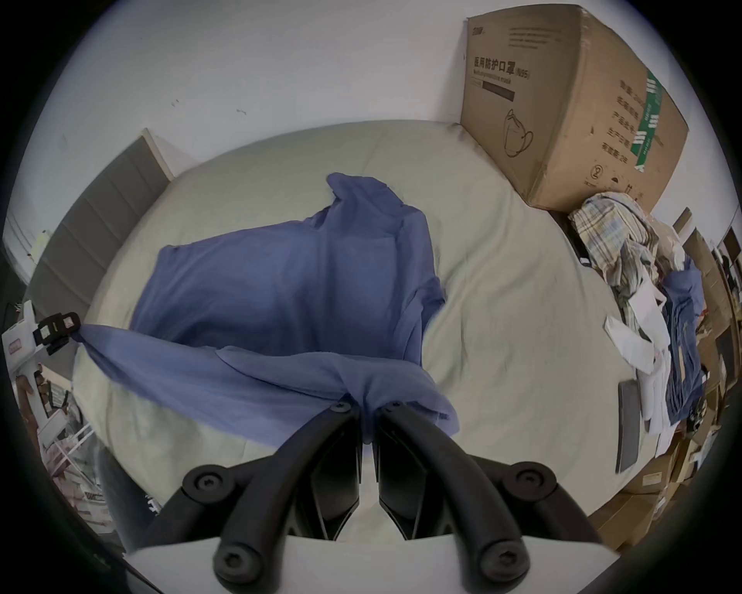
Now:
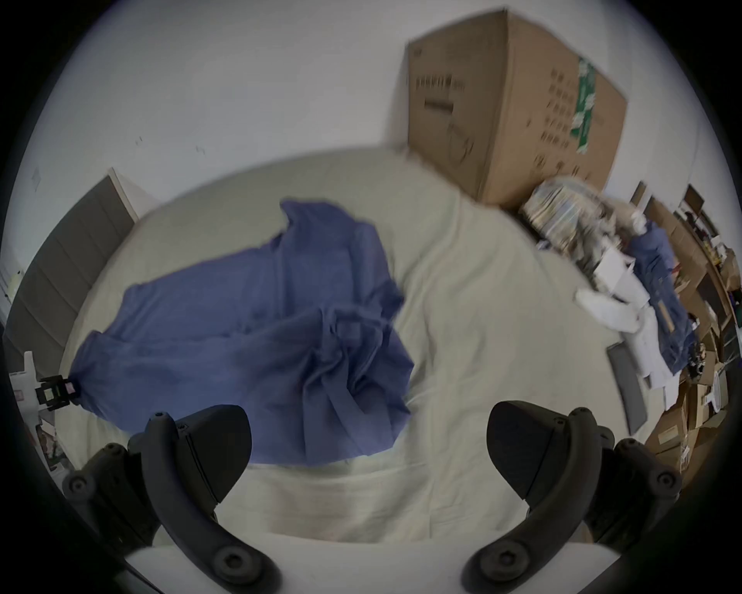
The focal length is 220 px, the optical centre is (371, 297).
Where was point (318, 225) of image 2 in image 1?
[365, 207]
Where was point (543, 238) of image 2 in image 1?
[586, 254]
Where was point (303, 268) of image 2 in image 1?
[347, 252]
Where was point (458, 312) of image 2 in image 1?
[494, 321]
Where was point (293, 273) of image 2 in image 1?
[337, 256]
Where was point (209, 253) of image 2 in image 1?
[248, 222]
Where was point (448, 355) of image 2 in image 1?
[477, 364]
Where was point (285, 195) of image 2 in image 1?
[331, 169]
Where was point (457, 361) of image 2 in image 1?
[484, 370]
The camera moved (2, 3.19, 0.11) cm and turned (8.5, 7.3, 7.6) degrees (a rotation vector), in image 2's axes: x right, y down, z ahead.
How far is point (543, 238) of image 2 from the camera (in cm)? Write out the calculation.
In image 1: (586, 254)
Lens distortion: too large to triangulate
Estimated depth ≈ 35.9 cm
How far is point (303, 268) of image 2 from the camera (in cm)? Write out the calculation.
In image 1: (347, 252)
Lens distortion: small
Corrected for the turn = (347, 252) rotated by (-8.5, -7.3, -7.6) degrees = (315, 290)
Shift in y = 290 - 268 = 22 px
Pixels from centre = 290 - 297 = -7 px
Depth = (focal length * move down - pixels from centre * move ahead) / shift = (220 * 3.19 - (-7) * 0.11) / 22 = (701.8 - (-0.77)) / 22 = 702.57 / 22 = 31.9 cm
